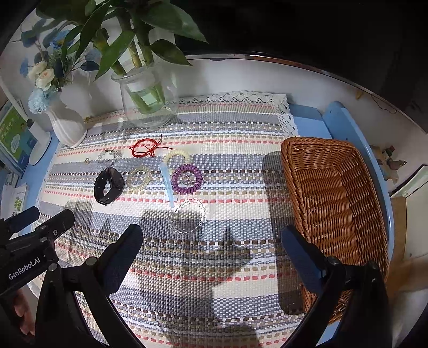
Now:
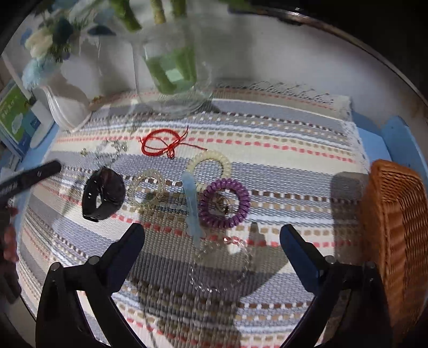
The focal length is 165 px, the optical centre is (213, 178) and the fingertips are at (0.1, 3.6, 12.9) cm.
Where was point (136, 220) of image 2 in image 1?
[133, 199]
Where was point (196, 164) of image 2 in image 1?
[169, 159]
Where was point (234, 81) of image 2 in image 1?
[193, 97]
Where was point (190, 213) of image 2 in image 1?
[167, 188]
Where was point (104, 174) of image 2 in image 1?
[111, 170]
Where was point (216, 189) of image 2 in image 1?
[180, 171]
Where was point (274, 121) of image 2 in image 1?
[221, 124]
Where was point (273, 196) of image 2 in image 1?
[218, 172]
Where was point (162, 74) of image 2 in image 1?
[141, 101]
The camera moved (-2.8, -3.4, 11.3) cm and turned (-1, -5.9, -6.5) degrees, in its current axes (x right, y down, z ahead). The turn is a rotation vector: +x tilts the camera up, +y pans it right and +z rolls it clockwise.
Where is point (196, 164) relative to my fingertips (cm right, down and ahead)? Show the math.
Match in image 1: (169, 159)
Lens distortion: too large to triangulate
Depth ≈ 20.5 cm
Right of the camera = (x - centre x) * depth / focal length = (196 - 213) * 20.5 / 165 = -2.1 cm
Down from the camera = (y - centre y) * depth / focal length = (164 - 178) * 20.5 / 165 = -1.7 cm
Offset = (right, down, depth) - fingertips = (-2.1, -1.7, 20.5) - (0.1, 3.6, 12.9) = (-2.2, -5.3, 7.6) cm
Between the fingers? no
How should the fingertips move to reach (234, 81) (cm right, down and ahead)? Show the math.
Match in image 1: (193, 97)
Lens distortion: too large to triangulate
Depth ≈ 27.6 cm
Right of the camera ≈ 4.2 cm
Down from the camera ≈ -18.6 cm
Offset = (right, down, depth) - fingertips = (4.2, -18.6, 27.6) - (0.1, 3.6, 12.9) = (4.1, -22.2, 14.7) cm
Between the fingers? no
